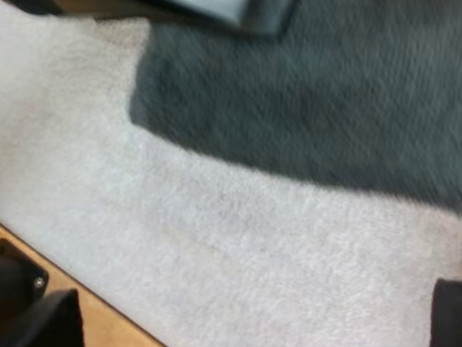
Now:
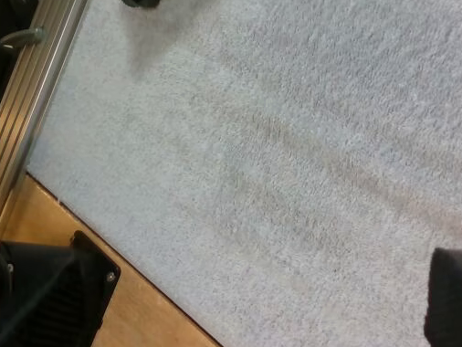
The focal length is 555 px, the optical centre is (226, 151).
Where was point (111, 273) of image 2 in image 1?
[39, 278]
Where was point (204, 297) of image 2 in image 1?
[135, 292]
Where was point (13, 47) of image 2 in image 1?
out of view
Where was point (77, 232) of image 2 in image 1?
[1, 240]
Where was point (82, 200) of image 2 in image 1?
[3, 205]
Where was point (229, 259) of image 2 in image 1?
[158, 252]
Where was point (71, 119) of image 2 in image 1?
out of view
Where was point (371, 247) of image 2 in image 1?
[293, 224]
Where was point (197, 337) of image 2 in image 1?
[132, 334]
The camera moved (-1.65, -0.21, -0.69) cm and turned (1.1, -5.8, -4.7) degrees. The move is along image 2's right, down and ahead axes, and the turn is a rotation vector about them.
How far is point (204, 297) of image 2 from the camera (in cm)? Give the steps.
Same point in image 1: (135, 292)
Lens distortion: small
With the camera's turn undone = (135, 292) rotated by (-1.1, 5.8, 4.7) degrees = (180, 296)
Disparity in x = 180 − 204 = -24 px
Pixels from centre = 180 − 226 = -46 px
Depth = (focal length × move right − pixels from centre × move ahead) / disparity = (555 × (-1.65) − (-46) × (-0.69)) / (-24) = (-915.75 − 31.74) / (-24) = -947.49 / (-24) = 39.5 cm
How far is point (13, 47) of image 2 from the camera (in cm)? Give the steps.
Same point in image 1: out of view, so can't triangulate
Depth ≈ 71.1 cm
